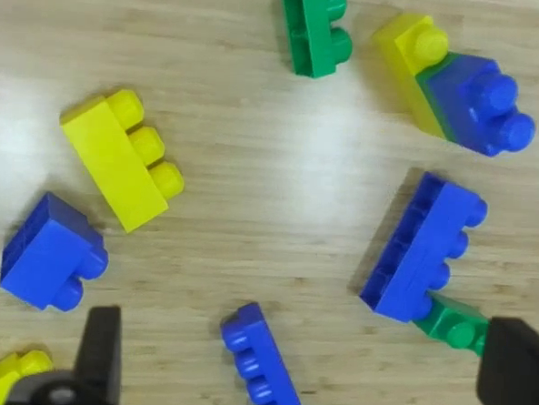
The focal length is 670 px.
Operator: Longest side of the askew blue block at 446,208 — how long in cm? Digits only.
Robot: 12.5
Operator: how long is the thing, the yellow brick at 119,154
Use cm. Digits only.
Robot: 9.7
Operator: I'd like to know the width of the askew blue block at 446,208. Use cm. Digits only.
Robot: 5.2
